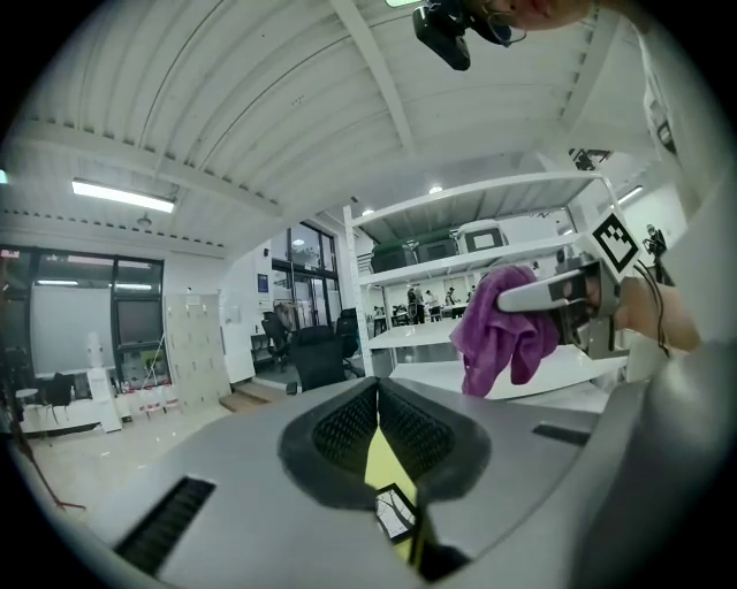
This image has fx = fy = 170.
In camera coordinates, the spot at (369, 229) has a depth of 1.4 m.
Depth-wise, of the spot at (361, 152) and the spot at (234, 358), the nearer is the spot at (361, 152).
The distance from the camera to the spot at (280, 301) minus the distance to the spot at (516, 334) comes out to 4.2 m.
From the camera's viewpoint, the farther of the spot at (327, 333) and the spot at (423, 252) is the spot at (327, 333).
